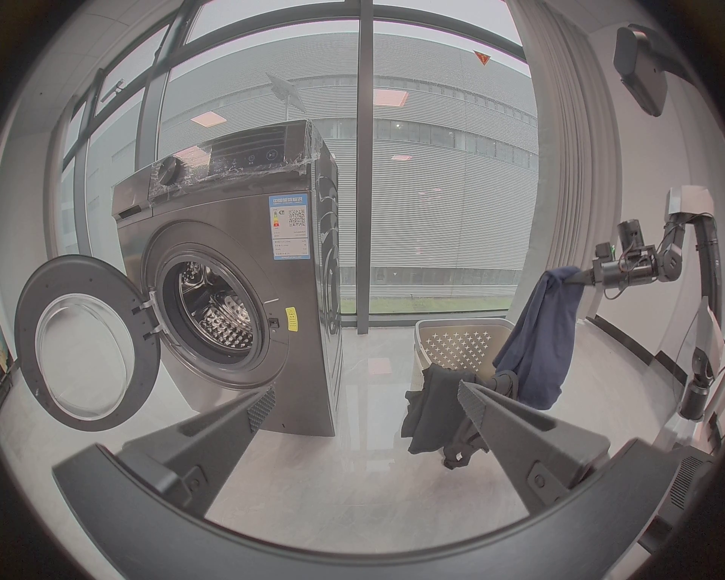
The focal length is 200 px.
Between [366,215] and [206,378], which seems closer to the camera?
[206,378]

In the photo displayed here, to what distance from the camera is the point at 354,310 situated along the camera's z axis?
4.041 ft

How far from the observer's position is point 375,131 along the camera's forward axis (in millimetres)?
856

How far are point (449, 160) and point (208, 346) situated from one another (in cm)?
136.4

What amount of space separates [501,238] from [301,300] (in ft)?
4.29

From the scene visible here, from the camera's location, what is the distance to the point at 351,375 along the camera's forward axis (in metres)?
0.84

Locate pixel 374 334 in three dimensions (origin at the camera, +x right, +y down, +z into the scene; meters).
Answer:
(0.073, 0.272, 1.148)

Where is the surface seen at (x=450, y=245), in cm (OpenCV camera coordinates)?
(53.9, -26.7, 111.9)

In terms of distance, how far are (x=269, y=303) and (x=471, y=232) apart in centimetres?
117.5

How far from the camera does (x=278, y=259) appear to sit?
328 millimetres

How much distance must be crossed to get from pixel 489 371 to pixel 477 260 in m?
0.76

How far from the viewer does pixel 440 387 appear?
1.260ft

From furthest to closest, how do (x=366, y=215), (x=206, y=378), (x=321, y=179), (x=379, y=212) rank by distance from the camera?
(x=379, y=212)
(x=366, y=215)
(x=206, y=378)
(x=321, y=179)

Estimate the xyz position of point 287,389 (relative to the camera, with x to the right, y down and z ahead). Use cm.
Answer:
(-19.2, 25.9, 45.4)

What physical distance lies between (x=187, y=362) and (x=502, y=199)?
169.1 centimetres

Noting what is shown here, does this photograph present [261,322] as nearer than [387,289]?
Yes

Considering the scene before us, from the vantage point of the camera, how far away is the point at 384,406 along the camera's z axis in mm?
686

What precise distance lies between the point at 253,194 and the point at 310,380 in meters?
0.41

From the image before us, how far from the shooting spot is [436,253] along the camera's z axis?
1.14 m

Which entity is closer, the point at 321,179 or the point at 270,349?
the point at 321,179

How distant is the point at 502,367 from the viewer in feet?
1.48

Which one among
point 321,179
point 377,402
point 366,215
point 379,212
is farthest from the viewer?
point 379,212

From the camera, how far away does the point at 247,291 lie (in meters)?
0.36
